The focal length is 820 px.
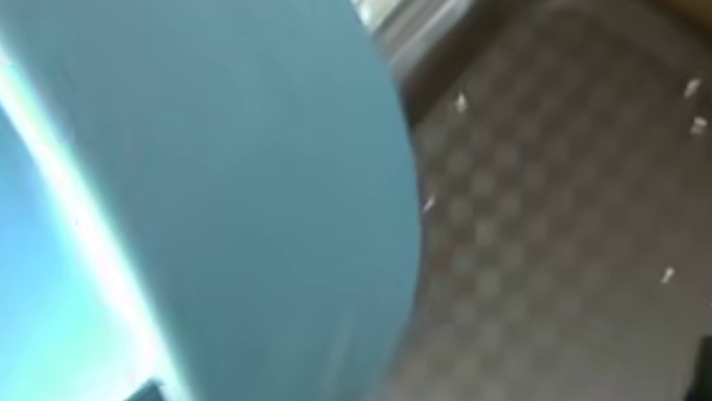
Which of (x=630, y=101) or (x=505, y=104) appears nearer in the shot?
(x=630, y=101)

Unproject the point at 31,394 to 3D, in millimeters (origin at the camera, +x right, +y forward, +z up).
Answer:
(-57, 158, -34)

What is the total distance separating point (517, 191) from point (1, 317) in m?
0.273

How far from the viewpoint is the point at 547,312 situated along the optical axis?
37.3 centimetres

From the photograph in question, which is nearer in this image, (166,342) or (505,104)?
(166,342)

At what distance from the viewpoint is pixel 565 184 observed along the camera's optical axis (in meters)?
0.381

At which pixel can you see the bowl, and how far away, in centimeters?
[51,93], 6.7 centimeters

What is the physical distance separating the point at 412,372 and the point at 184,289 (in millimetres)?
332

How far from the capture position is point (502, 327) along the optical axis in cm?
38.1

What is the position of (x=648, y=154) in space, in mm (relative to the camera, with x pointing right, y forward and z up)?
(137, 366, 21)

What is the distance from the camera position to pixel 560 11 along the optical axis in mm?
400

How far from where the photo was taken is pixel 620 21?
0.383 metres

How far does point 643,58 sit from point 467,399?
0.181 meters

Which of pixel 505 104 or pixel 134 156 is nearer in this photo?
pixel 134 156

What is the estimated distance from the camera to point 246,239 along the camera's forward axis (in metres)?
0.082

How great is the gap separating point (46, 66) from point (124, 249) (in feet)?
0.052

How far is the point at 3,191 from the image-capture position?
0.516ft

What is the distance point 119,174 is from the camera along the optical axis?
0.231 feet
